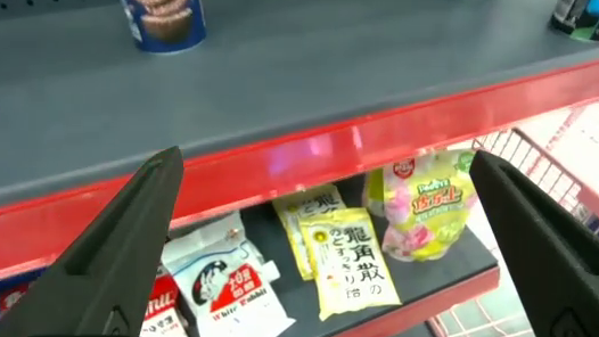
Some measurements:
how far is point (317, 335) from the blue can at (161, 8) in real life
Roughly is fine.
482 millimetres.
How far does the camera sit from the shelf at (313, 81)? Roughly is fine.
297 millimetres.
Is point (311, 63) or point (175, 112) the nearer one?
Point (175, 112).
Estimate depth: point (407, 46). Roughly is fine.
341 millimetres.
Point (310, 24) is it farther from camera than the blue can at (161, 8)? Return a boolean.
True
